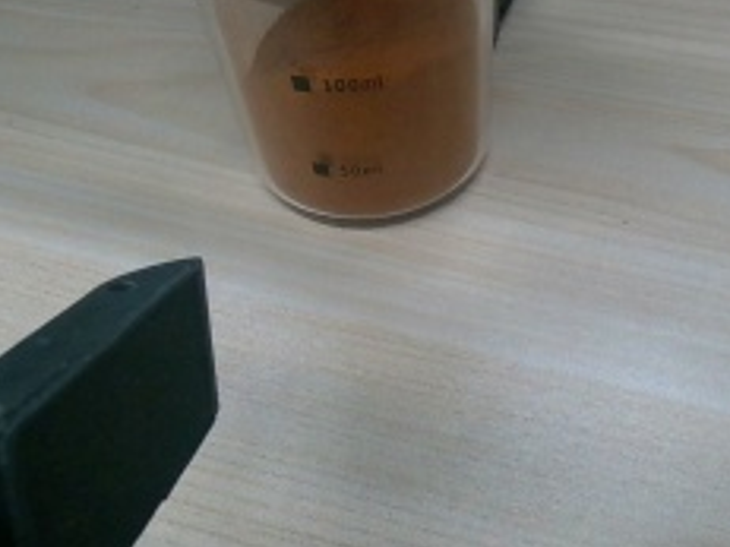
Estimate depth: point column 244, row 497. roughly 166 millimetres
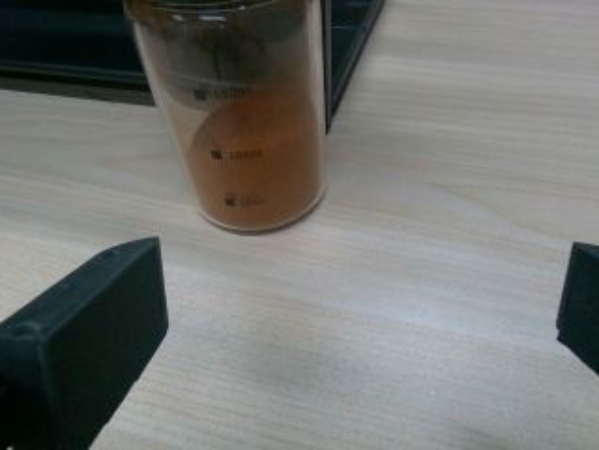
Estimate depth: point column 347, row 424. roughly 151 millimetres
